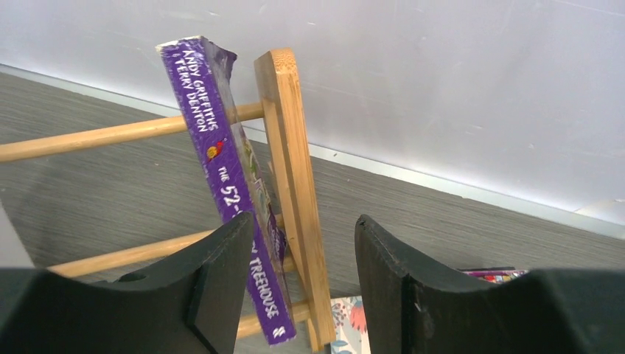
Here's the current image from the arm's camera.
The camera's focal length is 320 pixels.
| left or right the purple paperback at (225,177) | Left |
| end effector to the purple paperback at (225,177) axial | 3.2 cm |
